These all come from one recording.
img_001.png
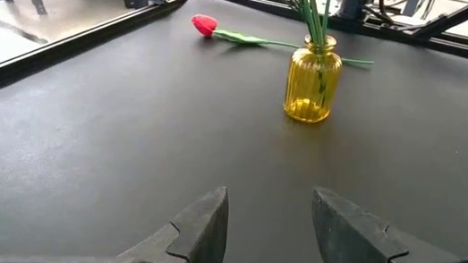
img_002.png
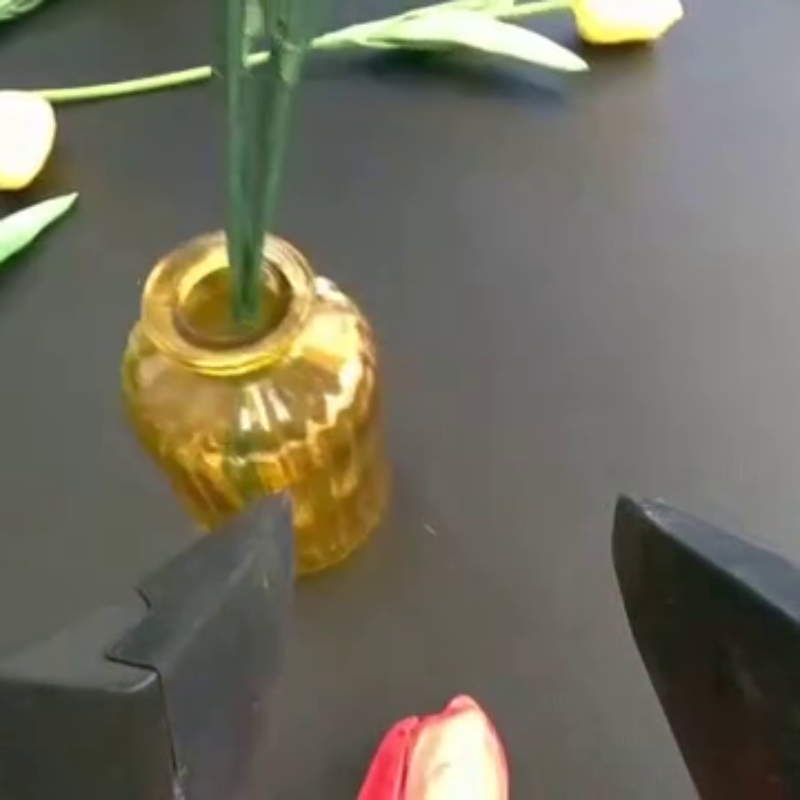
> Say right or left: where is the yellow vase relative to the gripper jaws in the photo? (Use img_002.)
Left
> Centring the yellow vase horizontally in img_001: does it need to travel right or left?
Left
